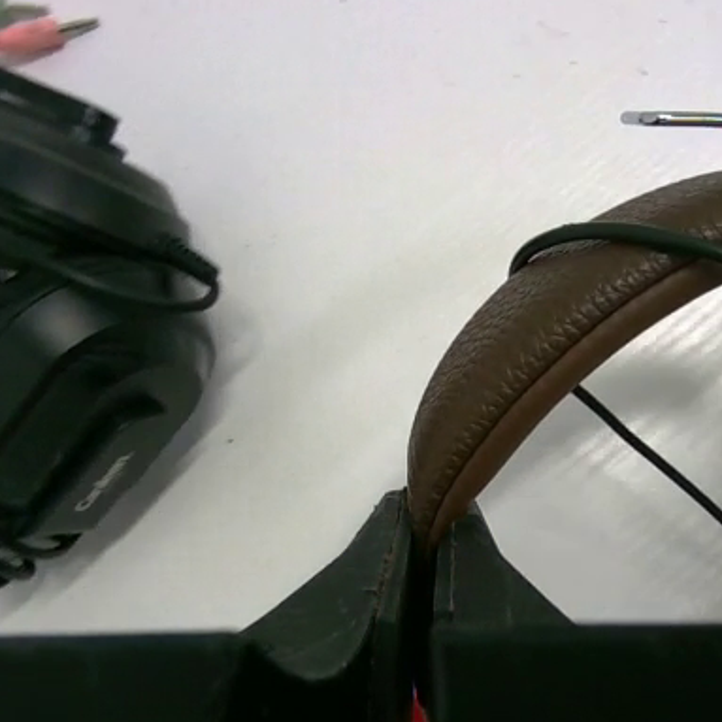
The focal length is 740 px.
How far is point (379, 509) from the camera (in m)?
0.137
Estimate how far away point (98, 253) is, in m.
0.195
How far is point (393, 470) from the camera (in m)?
0.243
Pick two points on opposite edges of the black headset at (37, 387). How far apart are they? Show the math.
Real size ≈ 13.8 cm
Opposite edges: (37, 83), (37, 558)
Size in pixels = 558 - 83 = 475 px
